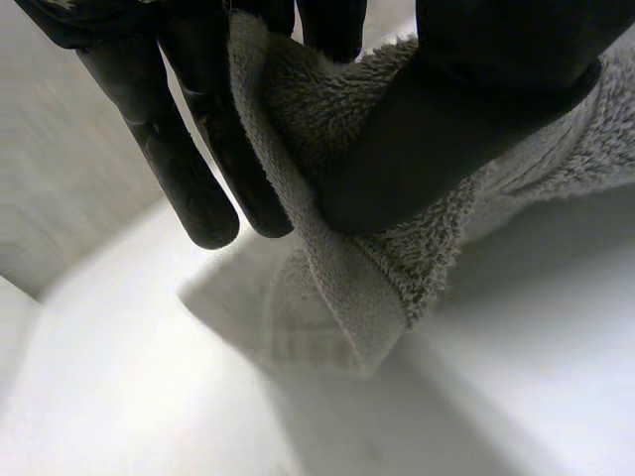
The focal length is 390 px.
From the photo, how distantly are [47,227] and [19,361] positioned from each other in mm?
212

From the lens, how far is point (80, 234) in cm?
63.6

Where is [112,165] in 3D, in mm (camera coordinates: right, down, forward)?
(-330, -122, 620)

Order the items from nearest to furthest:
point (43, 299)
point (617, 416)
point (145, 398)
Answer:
point (617, 416) → point (145, 398) → point (43, 299)

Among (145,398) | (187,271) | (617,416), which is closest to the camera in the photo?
(617,416)

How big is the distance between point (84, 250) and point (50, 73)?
0.27 meters

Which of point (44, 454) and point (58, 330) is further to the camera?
point (58, 330)

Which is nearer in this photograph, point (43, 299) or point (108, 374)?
point (108, 374)

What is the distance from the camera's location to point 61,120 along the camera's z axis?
57.0cm

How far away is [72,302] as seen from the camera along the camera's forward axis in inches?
21.72

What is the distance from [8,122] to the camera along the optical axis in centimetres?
54.6

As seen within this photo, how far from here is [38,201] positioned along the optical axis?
1.952ft

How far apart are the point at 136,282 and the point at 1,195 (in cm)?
27.4

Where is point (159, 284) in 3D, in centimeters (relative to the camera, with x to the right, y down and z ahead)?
(-19.1, 5.1, 46.5)

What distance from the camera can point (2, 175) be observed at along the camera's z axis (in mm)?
564

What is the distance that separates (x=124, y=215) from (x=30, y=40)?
272mm

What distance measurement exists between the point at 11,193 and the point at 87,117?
0.527 feet

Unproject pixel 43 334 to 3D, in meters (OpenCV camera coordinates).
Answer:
(-0.375, 0.128, 0.526)

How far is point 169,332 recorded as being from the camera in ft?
1.23

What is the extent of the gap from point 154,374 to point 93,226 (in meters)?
0.41

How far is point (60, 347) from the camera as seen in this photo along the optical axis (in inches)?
18.65

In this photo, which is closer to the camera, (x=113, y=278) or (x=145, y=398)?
(x=145, y=398)

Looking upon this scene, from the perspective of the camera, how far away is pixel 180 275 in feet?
1.49
